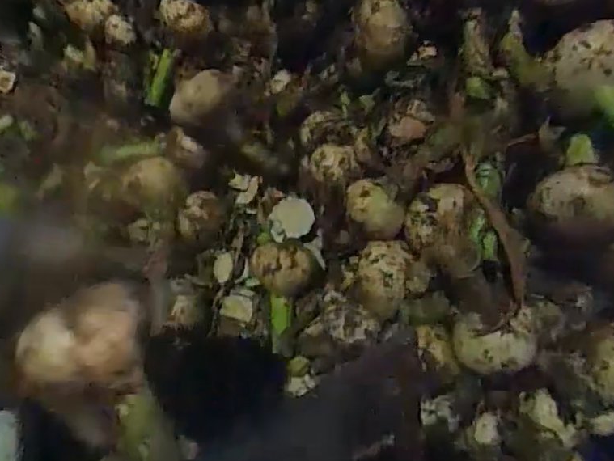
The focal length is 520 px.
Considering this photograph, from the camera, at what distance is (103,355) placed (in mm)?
227

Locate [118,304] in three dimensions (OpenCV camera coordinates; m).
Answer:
(-0.085, 0.034, 0.234)

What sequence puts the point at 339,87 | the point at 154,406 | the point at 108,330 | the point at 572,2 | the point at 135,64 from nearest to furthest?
the point at 108,330
the point at 154,406
the point at 572,2
the point at 339,87
the point at 135,64

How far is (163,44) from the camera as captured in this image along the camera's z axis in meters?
0.47

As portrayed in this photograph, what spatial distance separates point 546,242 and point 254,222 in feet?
0.87

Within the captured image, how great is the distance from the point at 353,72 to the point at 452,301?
19.5 cm

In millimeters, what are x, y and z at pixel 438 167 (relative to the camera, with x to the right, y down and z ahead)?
(91, -44, 363)

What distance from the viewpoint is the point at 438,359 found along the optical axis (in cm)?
36.7

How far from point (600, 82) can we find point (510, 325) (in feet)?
0.50

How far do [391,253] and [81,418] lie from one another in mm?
226

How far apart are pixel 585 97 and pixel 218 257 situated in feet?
1.06

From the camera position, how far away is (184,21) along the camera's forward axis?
45.9cm

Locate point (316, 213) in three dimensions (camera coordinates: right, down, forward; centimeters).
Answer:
(0.9, -1.5, 47.8)

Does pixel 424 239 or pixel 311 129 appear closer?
pixel 424 239

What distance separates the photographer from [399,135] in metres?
0.38

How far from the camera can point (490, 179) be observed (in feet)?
1.14

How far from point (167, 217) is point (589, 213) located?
332 mm

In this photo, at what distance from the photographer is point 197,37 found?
47.1 centimetres

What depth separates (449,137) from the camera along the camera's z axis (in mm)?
359

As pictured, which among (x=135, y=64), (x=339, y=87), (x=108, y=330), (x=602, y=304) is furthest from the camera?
(x=135, y=64)

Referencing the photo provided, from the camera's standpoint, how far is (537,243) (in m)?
0.35

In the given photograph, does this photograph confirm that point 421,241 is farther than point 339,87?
No

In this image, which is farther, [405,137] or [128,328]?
[405,137]
